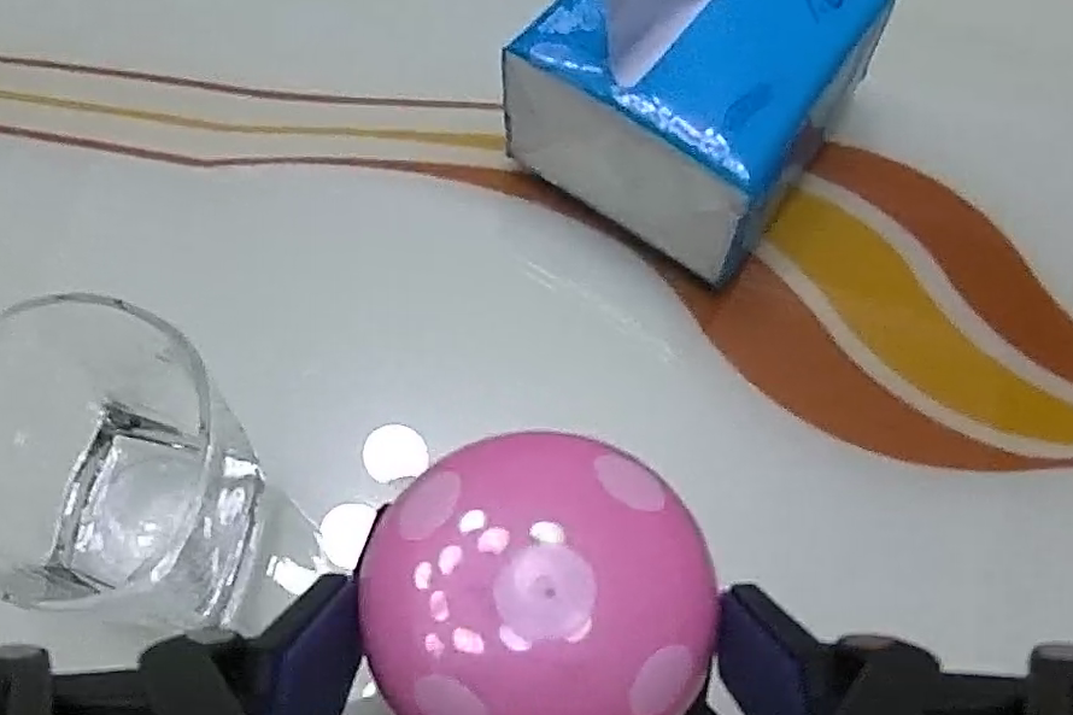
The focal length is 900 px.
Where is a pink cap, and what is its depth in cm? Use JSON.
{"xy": [534, 590], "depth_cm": 12.5}
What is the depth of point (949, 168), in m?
0.363
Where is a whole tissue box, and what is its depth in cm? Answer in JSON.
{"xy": [675, 89], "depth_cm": 27.3}
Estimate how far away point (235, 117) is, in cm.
35.1
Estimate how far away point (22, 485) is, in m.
0.241
